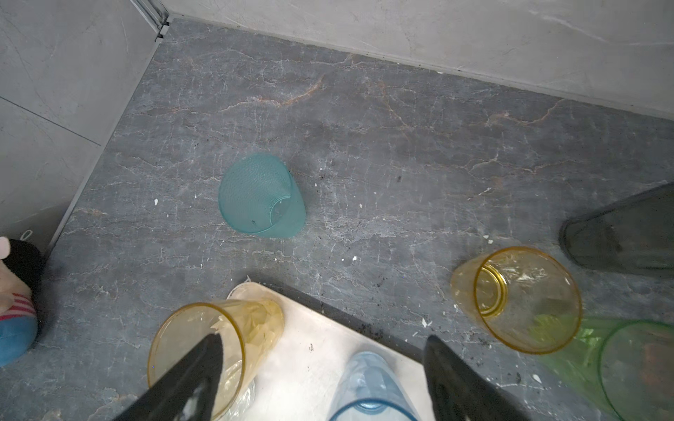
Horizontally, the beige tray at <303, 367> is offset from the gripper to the left.
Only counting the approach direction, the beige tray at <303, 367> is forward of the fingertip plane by 12.3cm.
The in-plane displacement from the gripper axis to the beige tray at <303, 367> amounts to 2.9cm left and 21.2cm down.
